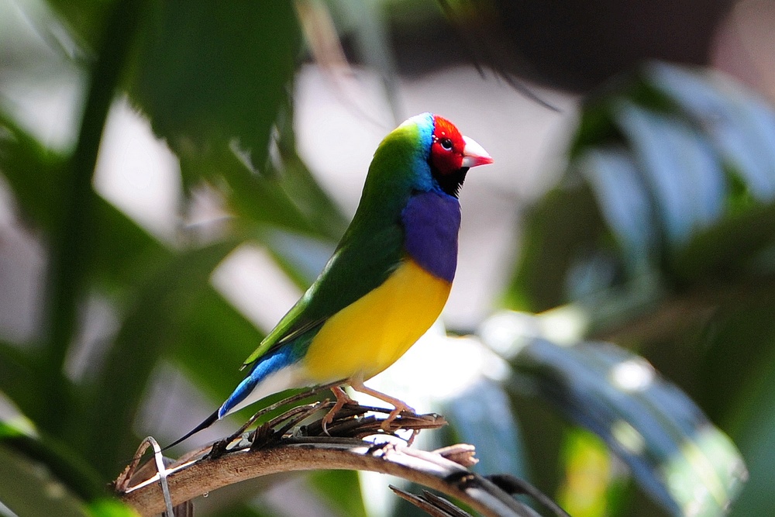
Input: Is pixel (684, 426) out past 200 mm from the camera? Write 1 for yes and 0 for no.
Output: 1
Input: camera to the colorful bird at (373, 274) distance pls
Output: Its depth is about 396 mm.
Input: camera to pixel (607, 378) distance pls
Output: Its depth is about 515 mm.
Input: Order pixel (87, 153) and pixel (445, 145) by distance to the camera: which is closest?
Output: Looks like pixel (445, 145).
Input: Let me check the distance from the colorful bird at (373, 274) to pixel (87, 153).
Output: Approximately 201 mm.
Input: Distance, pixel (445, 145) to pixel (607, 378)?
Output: It's about 144 mm.
